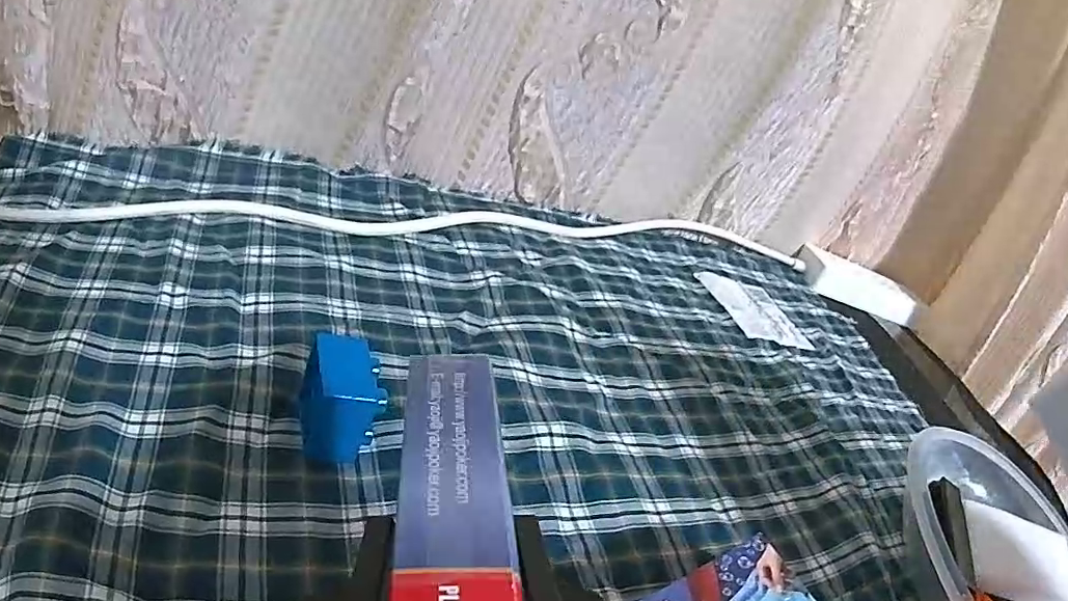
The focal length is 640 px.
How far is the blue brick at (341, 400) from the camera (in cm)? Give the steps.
Physical span ≈ 4.5 cm
Edges: (325, 463), (358, 336)
Span in the image = sqrt((358 - 325)^2 + (463 - 336)^2) = 131 px
Distance from the camera = focal length * physical span / span in the image = 640 * 4.5 / 131 = 22.0 cm
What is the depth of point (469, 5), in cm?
31.4
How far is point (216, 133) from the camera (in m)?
0.361
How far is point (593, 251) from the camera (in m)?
0.414
